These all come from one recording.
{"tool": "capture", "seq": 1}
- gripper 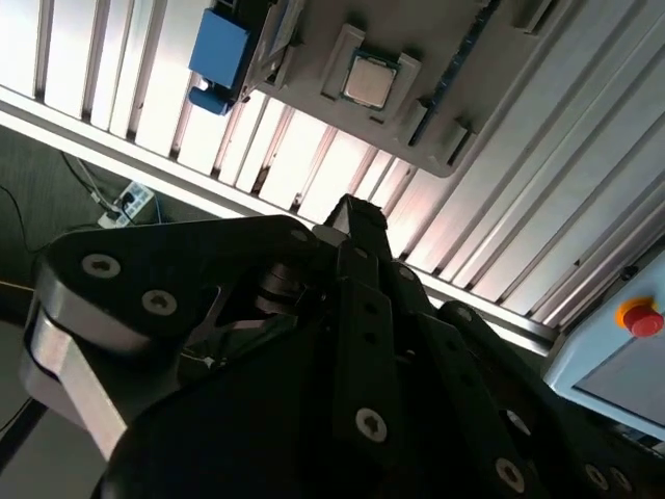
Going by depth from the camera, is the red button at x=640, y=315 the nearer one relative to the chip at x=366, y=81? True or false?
False.
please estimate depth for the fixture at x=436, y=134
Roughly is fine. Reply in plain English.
Around 0.34 meters.
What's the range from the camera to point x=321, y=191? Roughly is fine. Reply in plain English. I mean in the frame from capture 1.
0.39 meters from the camera.
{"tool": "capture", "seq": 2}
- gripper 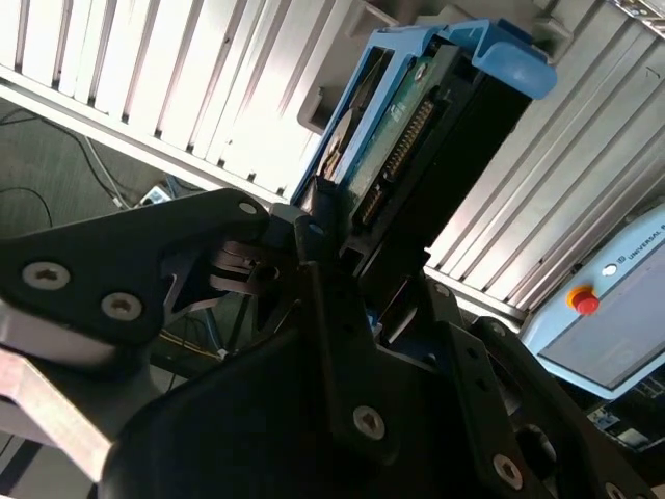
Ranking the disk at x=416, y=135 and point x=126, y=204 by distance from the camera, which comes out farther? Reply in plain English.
Point x=126, y=204 lies farther out.
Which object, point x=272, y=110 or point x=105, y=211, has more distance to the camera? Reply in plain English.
It would be point x=105, y=211.
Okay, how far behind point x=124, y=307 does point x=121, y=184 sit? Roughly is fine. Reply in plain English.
Point x=121, y=184 is 1.36 meters farther back.
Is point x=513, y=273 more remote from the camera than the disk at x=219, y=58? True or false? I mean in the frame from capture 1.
True.
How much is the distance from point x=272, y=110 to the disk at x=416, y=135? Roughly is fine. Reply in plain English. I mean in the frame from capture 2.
Somewhere around 0.39 meters.
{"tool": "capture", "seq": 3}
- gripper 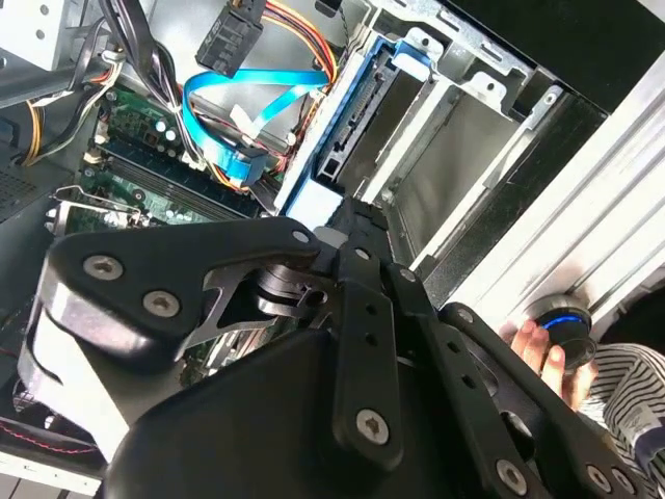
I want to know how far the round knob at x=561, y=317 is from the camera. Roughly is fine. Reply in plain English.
Somewhere near 0.42 meters.
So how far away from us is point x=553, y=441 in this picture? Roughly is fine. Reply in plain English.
Around 0.09 meters.
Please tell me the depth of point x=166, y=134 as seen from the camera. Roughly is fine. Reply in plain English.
Maybe 0.33 meters.
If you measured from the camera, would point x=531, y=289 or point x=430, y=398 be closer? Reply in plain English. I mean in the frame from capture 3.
That would be point x=430, y=398.
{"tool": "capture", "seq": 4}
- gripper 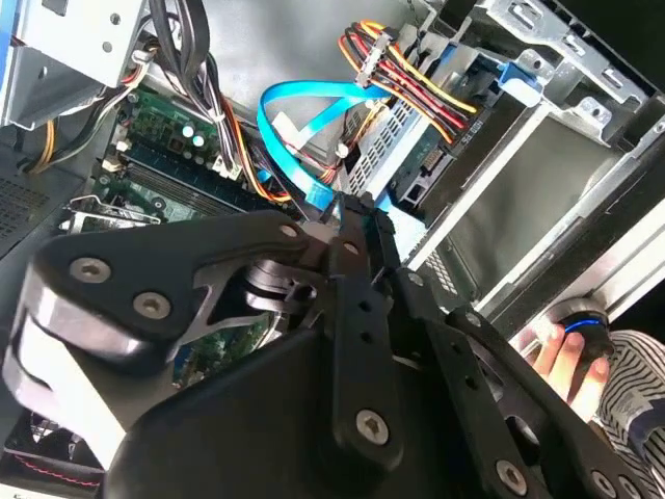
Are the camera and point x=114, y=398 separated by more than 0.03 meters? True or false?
True.
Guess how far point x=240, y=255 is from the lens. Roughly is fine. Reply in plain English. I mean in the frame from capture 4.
Estimated at 0.10 meters.
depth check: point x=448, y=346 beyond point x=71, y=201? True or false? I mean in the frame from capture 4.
False.
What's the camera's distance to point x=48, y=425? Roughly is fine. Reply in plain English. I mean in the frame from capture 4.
It's about 0.30 meters away.
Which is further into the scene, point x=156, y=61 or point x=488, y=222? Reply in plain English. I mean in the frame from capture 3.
point x=156, y=61
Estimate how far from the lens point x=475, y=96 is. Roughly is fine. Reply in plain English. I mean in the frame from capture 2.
Depth: 0.10 meters.
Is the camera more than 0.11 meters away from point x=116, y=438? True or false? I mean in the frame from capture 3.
False.
